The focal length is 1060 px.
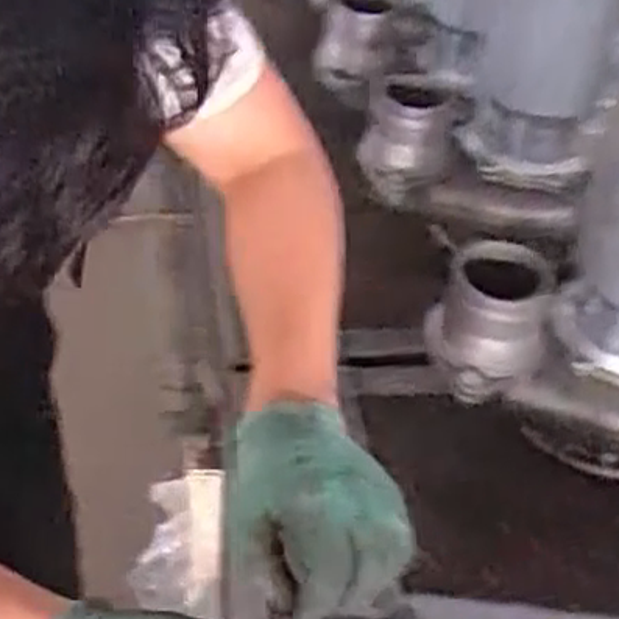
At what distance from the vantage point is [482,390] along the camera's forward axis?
776 mm

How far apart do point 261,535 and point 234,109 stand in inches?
11.92

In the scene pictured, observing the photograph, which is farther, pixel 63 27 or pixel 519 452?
pixel 519 452

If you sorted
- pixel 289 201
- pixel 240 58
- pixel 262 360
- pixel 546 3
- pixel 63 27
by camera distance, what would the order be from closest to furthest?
pixel 63 27 → pixel 240 58 → pixel 289 201 → pixel 262 360 → pixel 546 3

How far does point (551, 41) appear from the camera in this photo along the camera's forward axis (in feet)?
3.470

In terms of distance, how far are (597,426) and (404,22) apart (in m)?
0.554

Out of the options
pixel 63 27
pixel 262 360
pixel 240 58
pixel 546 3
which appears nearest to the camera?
pixel 63 27

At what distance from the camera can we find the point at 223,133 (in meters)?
0.747

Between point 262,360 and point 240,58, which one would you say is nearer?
point 240,58

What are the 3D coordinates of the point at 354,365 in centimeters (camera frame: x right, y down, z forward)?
(4.0, 4.9, 91.6)

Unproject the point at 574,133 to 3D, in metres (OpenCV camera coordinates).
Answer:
(0.261, -0.172, 1.041)

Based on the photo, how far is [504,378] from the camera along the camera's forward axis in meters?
0.778

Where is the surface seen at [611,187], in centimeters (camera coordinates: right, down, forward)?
(21.3, -8.5, 74.4)

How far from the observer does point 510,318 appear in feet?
2.508

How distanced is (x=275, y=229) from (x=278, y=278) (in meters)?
0.051

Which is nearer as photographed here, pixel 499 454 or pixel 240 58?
pixel 240 58

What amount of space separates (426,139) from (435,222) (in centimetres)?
7.8

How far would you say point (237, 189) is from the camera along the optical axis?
78.0 cm

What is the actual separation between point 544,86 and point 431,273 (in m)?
0.253

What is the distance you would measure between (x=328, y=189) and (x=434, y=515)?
271 mm

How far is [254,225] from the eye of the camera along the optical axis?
0.809m

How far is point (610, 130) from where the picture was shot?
3.316 feet

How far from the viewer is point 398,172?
0.981 meters
